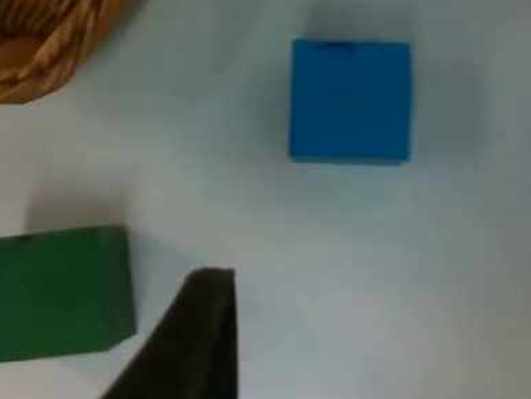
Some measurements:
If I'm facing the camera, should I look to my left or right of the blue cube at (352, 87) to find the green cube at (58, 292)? right
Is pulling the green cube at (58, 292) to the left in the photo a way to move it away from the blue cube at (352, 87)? yes
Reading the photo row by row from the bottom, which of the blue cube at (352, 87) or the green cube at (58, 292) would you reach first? the green cube
